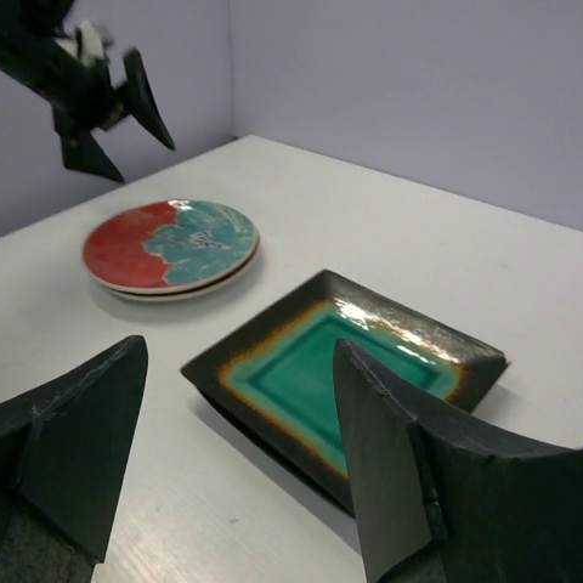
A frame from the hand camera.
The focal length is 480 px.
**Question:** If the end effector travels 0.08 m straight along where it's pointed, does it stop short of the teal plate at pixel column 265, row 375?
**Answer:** yes

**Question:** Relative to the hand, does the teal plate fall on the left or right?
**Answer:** I'm going with right.

